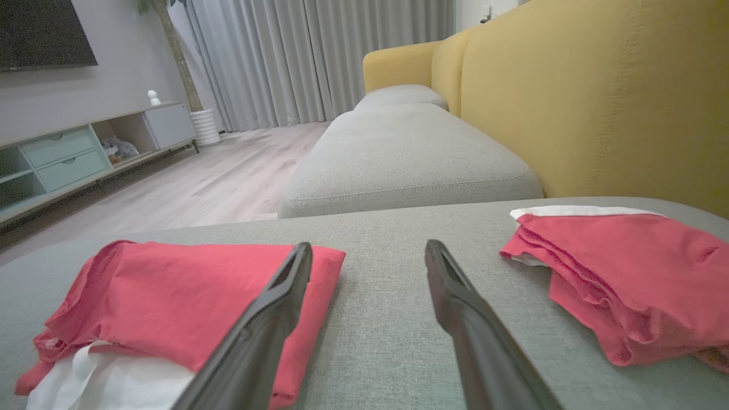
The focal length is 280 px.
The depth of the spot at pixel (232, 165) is 2161 millimetres.
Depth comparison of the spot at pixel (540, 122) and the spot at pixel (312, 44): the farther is the spot at pixel (312, 44).
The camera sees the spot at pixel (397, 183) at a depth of 559 millimetres.
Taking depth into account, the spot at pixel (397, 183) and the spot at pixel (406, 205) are 47 millimetres apart.
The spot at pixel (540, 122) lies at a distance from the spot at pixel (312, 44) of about 3305 millimetres.
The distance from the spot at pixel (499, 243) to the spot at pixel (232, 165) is 2266 millimetres.
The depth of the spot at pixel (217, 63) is 3324 millimetres.
